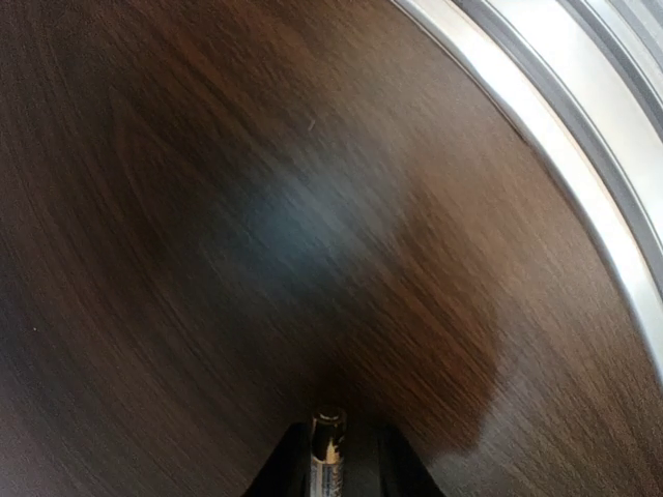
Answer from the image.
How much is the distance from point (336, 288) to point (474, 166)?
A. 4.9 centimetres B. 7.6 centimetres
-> A. 4.9 centimetres
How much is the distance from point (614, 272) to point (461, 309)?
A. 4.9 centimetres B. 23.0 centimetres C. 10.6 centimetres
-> A. 4.9 centimetres
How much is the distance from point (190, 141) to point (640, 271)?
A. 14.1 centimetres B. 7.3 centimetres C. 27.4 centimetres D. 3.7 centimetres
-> A. 14.1 centimetres
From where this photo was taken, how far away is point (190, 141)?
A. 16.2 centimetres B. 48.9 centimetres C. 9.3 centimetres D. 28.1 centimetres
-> C. 9.3 centimetres
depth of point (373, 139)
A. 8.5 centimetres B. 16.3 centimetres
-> A. 8.5 centimetres
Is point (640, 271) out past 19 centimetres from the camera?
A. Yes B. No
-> B. No
